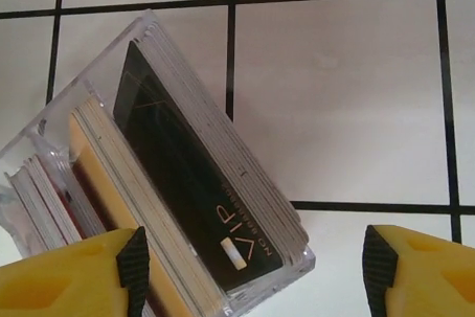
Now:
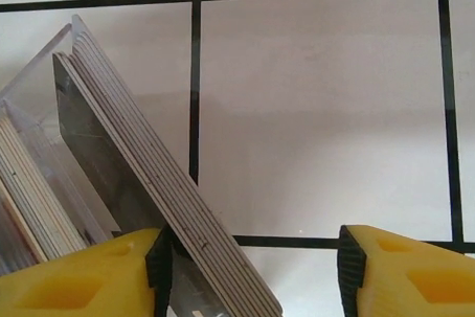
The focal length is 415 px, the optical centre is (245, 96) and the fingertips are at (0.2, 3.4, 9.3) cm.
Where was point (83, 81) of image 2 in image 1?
[156, 63]
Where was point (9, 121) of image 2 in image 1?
[94, 95]
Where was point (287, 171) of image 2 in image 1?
[306, 146]
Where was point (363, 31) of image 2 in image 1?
[372, 30]
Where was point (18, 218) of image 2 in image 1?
[102, 172]
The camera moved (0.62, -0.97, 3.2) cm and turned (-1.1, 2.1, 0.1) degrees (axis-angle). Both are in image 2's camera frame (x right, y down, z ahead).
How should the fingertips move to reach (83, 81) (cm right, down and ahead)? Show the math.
In image 1: (156, 63)
Lens distortion: small
With the camera's turn undone = (156, 63) rotated by (1.1, -2.1, -0.1) degrees = (140, 55)
Parallax in x = 140 - 83 = 57 px
Pixels from centre = 140 - 245 = -105 px
Depth = (focal length * move right - pixels from centre * move ahead) / parallax = (415 * 0.62 - (-105) * 3.2) / 57 = (257.3 - (-336)) / 57 = 593.3 / 57 = 10.4 cm
Right of the camera = (x - centre x) * depth / focal length = (83 - 245) * 10.4 / 415 = -4.1 cm
Down from the camera = (y - centre y) * depth / focal length = (81 - 96) * 10.4 / 415 = -0.4 cm
From the fingertips = (right, down, depth) - fingertips = (-4.1, -0.4, 10.4) - (0.2, 3.4, 9.3) = (-4.3, -3.8, 1.1) cm
Between the fingers? no
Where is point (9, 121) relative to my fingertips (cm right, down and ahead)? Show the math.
In image 1: (94, 95)
Lens distortion: small
With the camera's turn undone = (94, 95) rotated by (1.1, -2.1, -0.1) degrees = (76, 87)
Parallax in x = 76 - 9 = 67 px
Pixels from centre = 76 - 245 = -169 px
Depth = (focal length * move right - pixels from centre * move ahead) / parallax = (415 * 0.62 - (-169) * 3.2) / 67 = (257.3 - (-540.8)) / 67 = 798.1 / 67 = 11.9 cm
Right of the camera = (x - centre x) * depth / focal length = (9 - 245) * 11.9 / 415 = -6.8 cm
Down from the camera = (y - centre y) * depth / focal length = (121 - 96) * 11.9 / 415 = 0.7 cm
From the fingertips = (right, down, depth) - fingertips = (-6.8, 0.7, 11.9) - (0.2, 3.4, 9.3) = (-7.0, -2.7, 2.6) cm
Between the fingers? no
